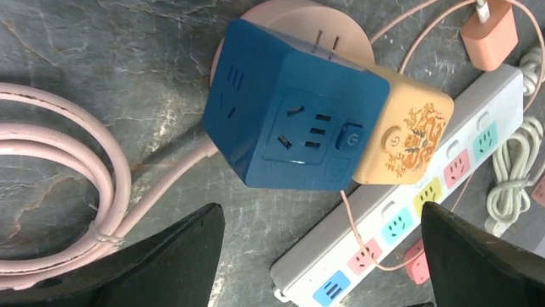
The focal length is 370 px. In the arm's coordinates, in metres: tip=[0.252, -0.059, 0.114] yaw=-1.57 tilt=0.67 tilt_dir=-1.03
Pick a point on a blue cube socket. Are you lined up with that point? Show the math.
Blue cube socket: at (296, 101)
Where the gripper would land if lowered vertically: (295, 184)
Gap right in the picture ≈ 0.002 m
Gap up in the picture ≈ 0.039 m
Picture right, in the arm's axes = (cos(yaw), sin(yaw)) = (cos(-1.57), sin(-1.57)) = (0.001, -1.000)
Picture up, in the arm's axes = (-sin(yaw), cos(yaw)) = (1.000, 0.001)
Move = gap right × picture right + gap up × picture up = 0.002 × (0.001, -1.000) + 0.039 × (1.000, 0.001) = (0.039, -0.002) m
New position = tip + move = (0.252, -0.059) + (0.039, -0.002) = (0.291, -0.061) m
Distance to move = √(0.039² + (-0.002)²) = 0.039 m
Lined up (within 0.02 m)? 0.039 ≥ 0.02, so no
